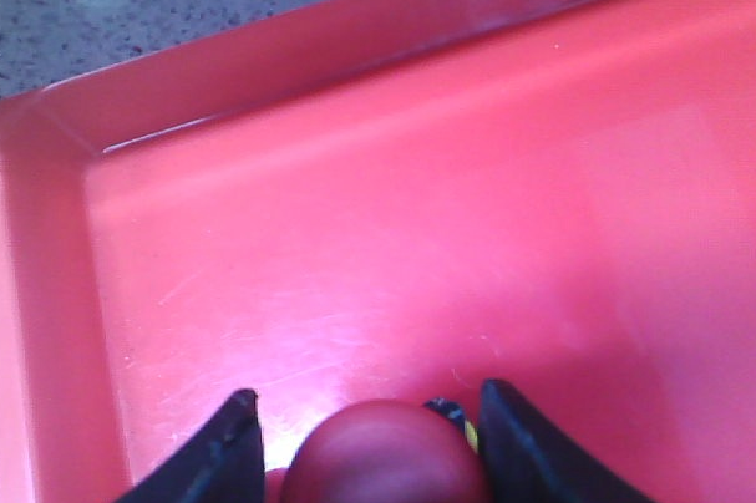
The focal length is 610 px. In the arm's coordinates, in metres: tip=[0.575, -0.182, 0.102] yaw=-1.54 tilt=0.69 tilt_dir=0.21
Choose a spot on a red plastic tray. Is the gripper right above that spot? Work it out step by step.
Red plastic tray: pixel (528, 204)
Where the gripper would land: (381, 432)
Offset right in the image ≈ 0.039 m
Offset up in the image ≈ 0.072 m
Image right, in the arm's axes = (cos(yaw), sin(yaw)) = (cos(-1.54), sin(-1.54)) = (0.031, -1.000)
Image up, in the arm's axes = (-sin(yaw), cos(yaw)) = (1.000, 0.031)
Move = offset right × image right + offset up × image up = 0.039 × (0.031, -1.000) + 0.072 × (1.000, 0.031) = (0.073, -0.037) m
Target = tip + move = (0.575, -0.182) + (0.073, -0.037) = (0.648, -0.219) m
Length of the move = √(0.073² + (-0.037)²) = 0.082 m
Lined up (within 0.02 m)? 0.082 ≥ 0.02, so no
